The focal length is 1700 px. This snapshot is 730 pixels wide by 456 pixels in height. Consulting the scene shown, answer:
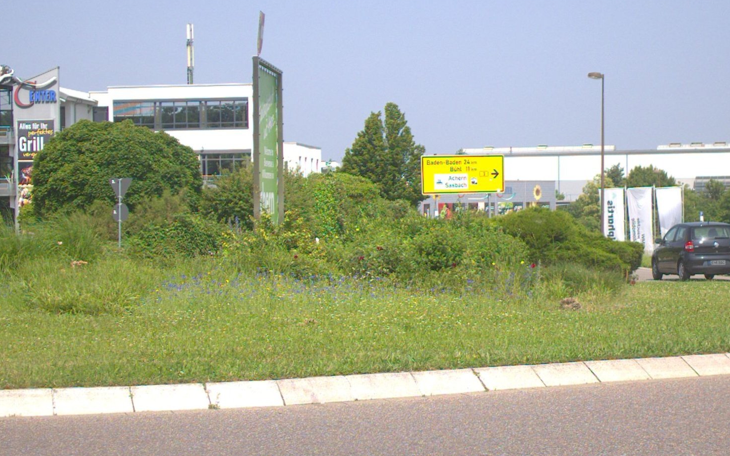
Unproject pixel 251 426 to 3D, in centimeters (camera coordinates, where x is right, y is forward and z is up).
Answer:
(-70, 1055, -122)

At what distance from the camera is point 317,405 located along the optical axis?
1168cm

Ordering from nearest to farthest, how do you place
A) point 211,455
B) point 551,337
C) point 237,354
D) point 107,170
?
point 211,455, point 237,354, point 551,337, point 107,170

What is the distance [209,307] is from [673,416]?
254 inches

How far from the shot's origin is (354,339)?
561 inches

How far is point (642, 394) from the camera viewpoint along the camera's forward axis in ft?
40.1

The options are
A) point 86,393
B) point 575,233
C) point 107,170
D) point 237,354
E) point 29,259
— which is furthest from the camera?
point 107,170

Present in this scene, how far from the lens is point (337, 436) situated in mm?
10188

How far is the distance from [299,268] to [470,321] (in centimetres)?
352

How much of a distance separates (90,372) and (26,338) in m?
2.49

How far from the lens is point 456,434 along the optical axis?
10.2 meters

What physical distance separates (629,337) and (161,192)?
4539 centimetres

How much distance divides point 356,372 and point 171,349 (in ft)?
6.45

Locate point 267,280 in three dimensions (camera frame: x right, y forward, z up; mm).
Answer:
(-982, 17244, -522)

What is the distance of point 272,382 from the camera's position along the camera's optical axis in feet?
38.6

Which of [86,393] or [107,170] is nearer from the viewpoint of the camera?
[86,393]

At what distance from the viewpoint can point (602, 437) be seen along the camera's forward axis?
1023cm

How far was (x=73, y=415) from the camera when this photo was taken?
11159mm

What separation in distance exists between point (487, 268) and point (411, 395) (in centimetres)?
708

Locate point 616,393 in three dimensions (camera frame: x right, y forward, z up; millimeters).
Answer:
(1812, 12246, -1183)

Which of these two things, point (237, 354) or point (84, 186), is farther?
point (84, 186)

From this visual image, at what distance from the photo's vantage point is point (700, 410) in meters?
11.3

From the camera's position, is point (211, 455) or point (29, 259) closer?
point (211, 455)
